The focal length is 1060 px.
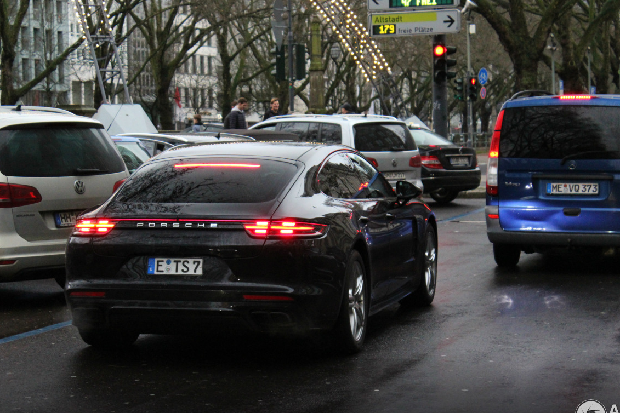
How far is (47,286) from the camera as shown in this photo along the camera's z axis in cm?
1052

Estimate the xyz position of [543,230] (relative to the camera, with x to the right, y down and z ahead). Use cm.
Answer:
(235, 24, 1070)

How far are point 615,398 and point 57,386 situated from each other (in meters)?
3.11

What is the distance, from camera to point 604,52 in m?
44.1

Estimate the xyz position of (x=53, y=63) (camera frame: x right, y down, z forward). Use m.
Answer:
(-8.09, -4.50, 33.38)

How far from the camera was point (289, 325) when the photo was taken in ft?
21.0

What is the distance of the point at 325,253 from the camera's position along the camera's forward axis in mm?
6494

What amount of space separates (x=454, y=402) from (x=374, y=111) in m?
41.6

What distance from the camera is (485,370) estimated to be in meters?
6.46

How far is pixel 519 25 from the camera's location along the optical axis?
28473 millimetres

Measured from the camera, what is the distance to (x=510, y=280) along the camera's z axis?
1057 cm

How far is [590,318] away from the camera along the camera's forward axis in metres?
8.29

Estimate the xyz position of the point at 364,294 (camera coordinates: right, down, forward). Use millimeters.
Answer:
(371, 595, 7180)

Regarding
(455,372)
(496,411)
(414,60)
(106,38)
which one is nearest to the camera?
(496,411)

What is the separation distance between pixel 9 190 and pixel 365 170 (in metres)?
2.96

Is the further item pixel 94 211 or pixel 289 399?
pixel 94 211

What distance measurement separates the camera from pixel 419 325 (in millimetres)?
8125

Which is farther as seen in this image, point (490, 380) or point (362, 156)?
point (362, 156)

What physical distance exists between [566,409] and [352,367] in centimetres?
152

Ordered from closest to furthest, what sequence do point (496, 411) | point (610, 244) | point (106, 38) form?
point (496, 411) < point (610, 244) < point (106, 38)

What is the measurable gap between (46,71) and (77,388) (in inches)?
1120

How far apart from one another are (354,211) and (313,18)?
36.0 m
